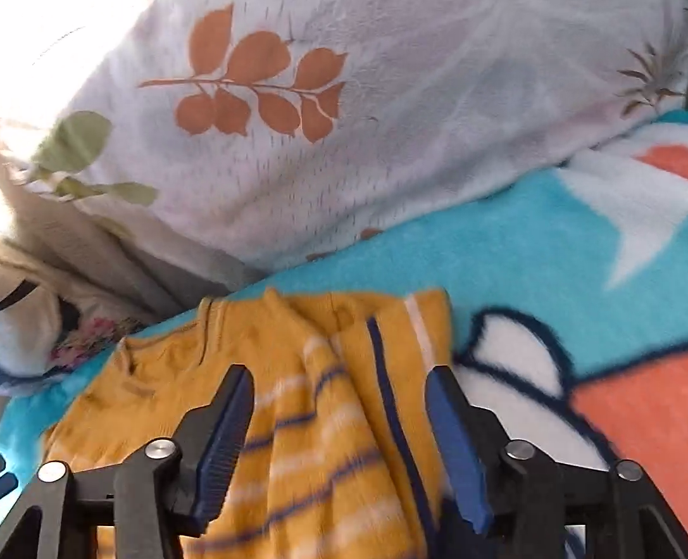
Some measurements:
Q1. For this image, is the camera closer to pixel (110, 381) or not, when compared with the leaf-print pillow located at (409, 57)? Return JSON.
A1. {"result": false}

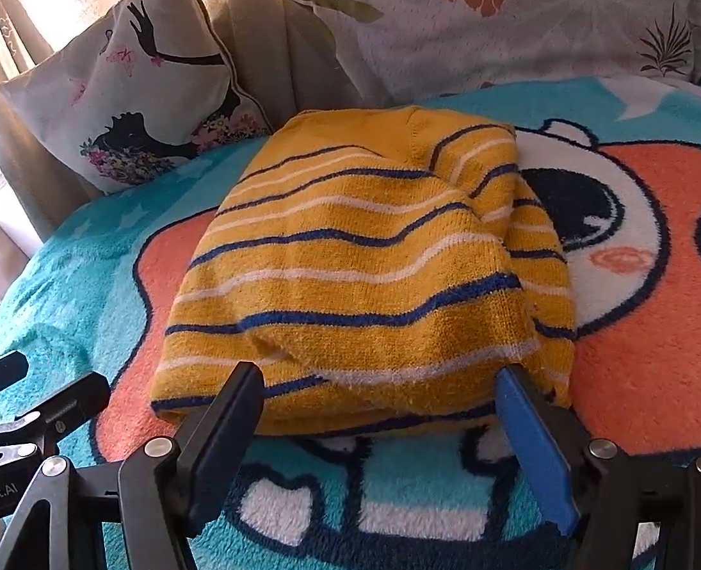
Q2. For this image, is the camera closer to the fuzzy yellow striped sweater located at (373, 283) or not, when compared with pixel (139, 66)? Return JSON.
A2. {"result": true}

